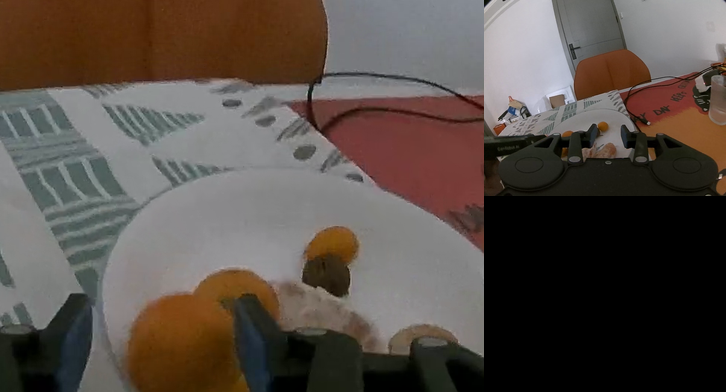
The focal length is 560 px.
Input: The blurred orange at (176, 360) or the white plate at (322, 179), which one's closer?
A. the blurred orange B. the white plate
Output: A.
Input: The small orange fruit at (330, 245) is it farther from camera than the spot at (113, 107)?
A. Yes B. No
Output: B.
Input: Which is at less depth: the spot at (98, 243) or the spot at (188, 129)?
A. the spot at (98, 243) B. the spot at (188, 129)
Output: A.
Input: Report the depth value at the spot at (428, 295).
A. 28.1 cm B. 15.4 cm C. 51.2 cm
Output: A.
Input: Which would the camera see as farther away: the spot at (259, 154) or the spot at (240, 176)?
A. the spot at (240, 176) B. the spot at (259, 154)
Output: B.
Input: In this picture, how far from the camera is the spot at (394, 84)?
A. 117.6 cm B. 63.4 cm C. 218.0 cm D. 34.2 cm
Output: B.
Input: how far between the small orange fruit at (330, 245) and the white plate at (322, 179)
A. 7.8 cm B. 1.5 cm C. 4.5 cm D. 2.6 cm
Output: C.
